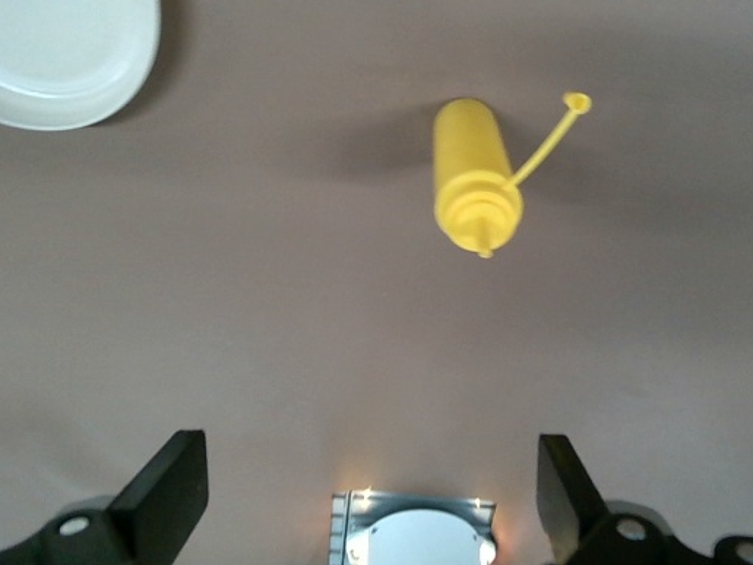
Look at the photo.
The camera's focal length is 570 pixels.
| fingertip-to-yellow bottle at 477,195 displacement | Right: 46 millimeters, up: 68 millimeters, forward: 146 millimeters |
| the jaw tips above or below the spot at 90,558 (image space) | Above |
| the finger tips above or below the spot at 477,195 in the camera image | Below |
